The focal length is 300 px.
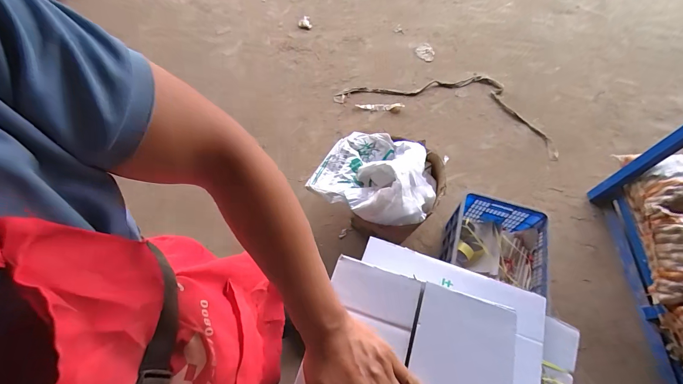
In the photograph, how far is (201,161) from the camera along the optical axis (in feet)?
1.030

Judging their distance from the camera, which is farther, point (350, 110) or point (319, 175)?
point (350, 110)

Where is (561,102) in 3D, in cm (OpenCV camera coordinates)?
(140.2, -57.3, 193.8)

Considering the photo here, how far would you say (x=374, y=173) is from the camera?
1.402 meters

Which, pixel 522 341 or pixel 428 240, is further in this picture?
pixel 428 240

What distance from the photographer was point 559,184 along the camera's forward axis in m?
1.680

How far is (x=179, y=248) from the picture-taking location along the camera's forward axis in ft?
1.525

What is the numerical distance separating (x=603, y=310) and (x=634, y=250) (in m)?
0.320

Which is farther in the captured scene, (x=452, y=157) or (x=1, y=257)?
(x=452, y=157)

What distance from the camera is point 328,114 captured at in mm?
1979

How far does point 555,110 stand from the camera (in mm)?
1931

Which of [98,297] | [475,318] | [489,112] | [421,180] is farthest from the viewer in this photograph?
[489,112]

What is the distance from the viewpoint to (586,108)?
189.9cm

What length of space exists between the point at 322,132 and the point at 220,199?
1659 millimetres

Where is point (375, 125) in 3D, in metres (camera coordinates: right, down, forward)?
(0.216, -0.424, 1.944)

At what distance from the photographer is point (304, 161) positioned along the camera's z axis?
1.935 m

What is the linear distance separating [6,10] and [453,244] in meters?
1.333

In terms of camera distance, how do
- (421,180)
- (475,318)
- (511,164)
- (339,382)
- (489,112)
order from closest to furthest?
1. (339,382)
2. (475,318)
3. (421,180)
4. (511,164)
5. (489,112)

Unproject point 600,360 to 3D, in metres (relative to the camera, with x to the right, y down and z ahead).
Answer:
(1.077, 0.701, 1.264)

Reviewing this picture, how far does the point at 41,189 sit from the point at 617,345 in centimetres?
181.9

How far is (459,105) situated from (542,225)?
1008mm

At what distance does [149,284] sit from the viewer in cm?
30.3

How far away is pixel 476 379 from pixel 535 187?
158.9 cm
